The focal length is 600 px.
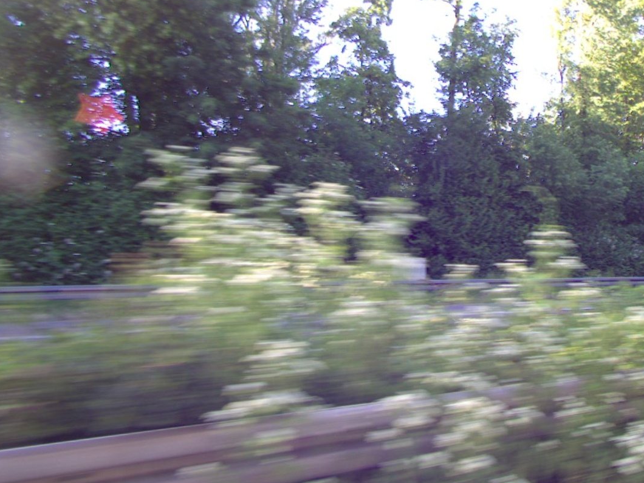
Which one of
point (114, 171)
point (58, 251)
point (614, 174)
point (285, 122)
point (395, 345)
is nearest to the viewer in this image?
point (395, 345)

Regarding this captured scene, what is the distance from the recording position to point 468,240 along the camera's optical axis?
74.8ft

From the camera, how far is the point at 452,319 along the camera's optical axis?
3143 millimetres

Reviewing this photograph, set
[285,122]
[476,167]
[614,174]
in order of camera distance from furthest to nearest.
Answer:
1. [614,174]
2. [476,167]
3. [285,122]

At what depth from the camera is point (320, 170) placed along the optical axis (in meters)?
20.6

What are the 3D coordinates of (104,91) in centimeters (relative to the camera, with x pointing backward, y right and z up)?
(-1931, -645, 437)

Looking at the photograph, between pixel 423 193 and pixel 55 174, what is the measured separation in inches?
481

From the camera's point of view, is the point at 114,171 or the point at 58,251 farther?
the point at 114,171

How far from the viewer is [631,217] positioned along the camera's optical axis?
27.1 m

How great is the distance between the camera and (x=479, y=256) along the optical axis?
887 inches

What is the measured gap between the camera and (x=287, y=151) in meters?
21.2

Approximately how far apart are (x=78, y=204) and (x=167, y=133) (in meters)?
3.28

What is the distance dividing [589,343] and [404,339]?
127 cm

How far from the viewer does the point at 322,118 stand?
2356 centimetres

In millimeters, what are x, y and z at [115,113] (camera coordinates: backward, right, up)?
(-18549, -5890, 3584)

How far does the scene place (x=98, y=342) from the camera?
162 inches

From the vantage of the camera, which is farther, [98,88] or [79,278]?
[98,88]

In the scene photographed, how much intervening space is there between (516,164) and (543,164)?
2.07 metres

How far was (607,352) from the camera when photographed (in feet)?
10.1

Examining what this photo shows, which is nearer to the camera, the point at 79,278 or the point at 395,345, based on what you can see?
the point at 395,345

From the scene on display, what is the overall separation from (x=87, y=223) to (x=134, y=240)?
131 cm

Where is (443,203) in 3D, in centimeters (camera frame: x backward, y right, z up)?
(-2334, 485, 143)

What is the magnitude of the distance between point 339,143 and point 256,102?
412cm
